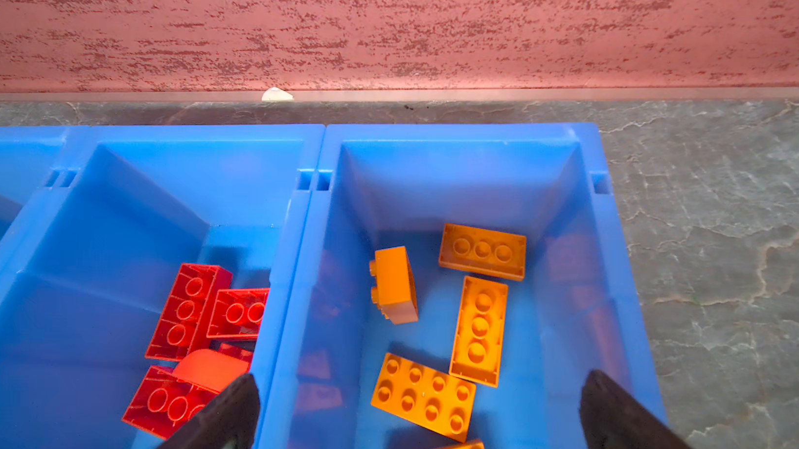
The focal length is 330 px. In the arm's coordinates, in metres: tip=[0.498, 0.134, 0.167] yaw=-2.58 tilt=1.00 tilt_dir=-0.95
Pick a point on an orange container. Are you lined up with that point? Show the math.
Orange container: at (458, 132)
Spot straight below the gripper: (432, 404)
Offset right in the image ≈ 0.023 m
Offset up in the image ≈ 0.121 m
Image right, in the arm's axes = (cos(yaw), sin(yaw)) = (cos(-2.58), sin(-2.58)) = (-0.846, -0.533)
Image up, in the arm's axes = (-sin(yaw), cos(yaw)) = (0.533, -0.846)
Move = offset right × image right + offset up × image up = 0.023 × (-0.846, -0.533) + 0.121 × (0.533, -0.846) = (0.045, -0.115) m
New position = tip + move = (0.498, 0.134) + (0.045, -0.115) = (0.543, 0.019) m
Length of the move = √(0.045² + (-0.115)²) = 0.123 m
Lined up (within 0.02 m)? 0.123 ≥ 0.02, so no
